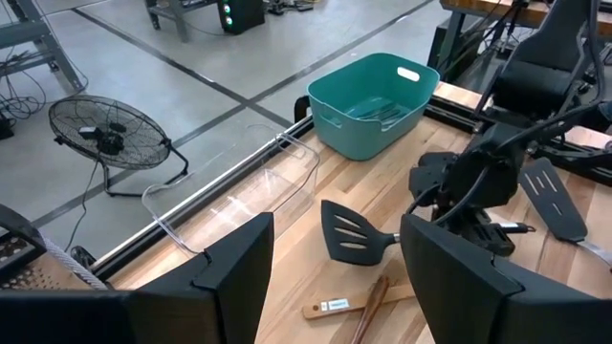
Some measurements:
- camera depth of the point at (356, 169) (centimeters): 64.8
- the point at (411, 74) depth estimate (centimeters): 74.8
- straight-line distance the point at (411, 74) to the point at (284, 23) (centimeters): 336.0
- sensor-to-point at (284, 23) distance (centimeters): 367.6
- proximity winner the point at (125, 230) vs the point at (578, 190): point at (578, 190)
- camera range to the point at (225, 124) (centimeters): 226.4
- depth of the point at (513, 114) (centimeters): 34.0
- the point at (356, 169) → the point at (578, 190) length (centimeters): 42.6
